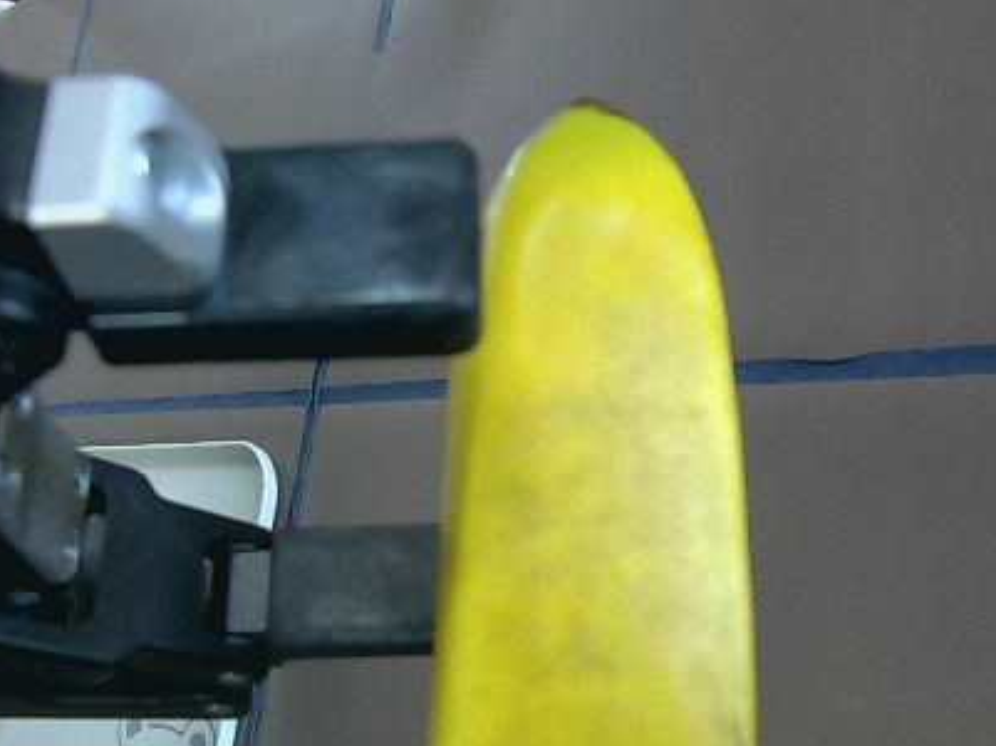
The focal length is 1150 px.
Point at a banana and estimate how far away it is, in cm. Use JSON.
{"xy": [590, 737], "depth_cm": 11.9}
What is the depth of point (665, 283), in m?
0.133
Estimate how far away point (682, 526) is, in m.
0.123
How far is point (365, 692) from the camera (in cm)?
55.9
